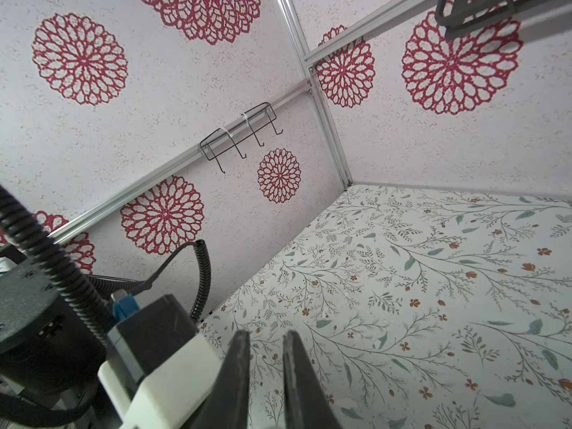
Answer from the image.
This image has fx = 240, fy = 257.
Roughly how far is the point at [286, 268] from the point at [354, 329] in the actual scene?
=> Approx. 25.4 centimetres
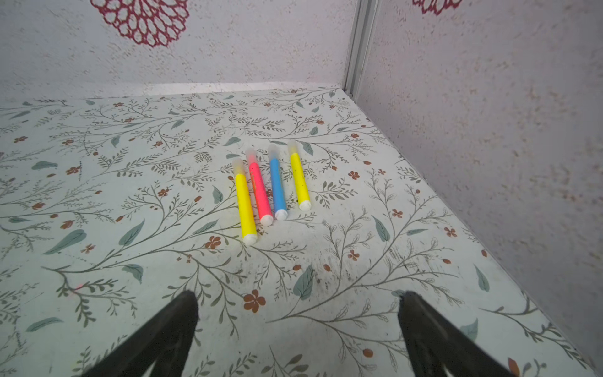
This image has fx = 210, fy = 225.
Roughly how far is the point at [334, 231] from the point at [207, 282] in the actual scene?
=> Approx. 14.1 centimetres
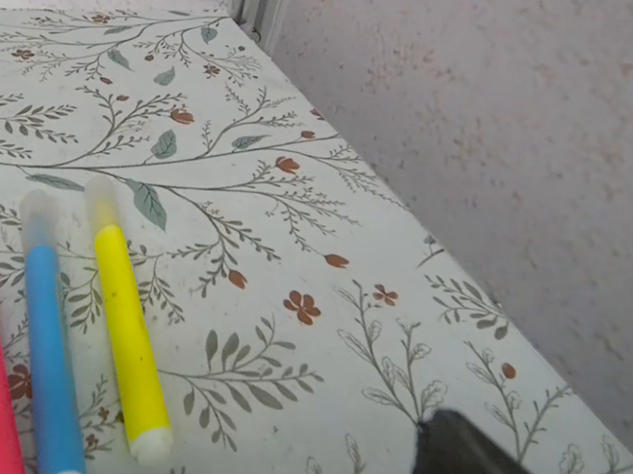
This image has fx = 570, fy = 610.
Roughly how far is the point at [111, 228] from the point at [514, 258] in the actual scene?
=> Approx. 24.5 centimetres
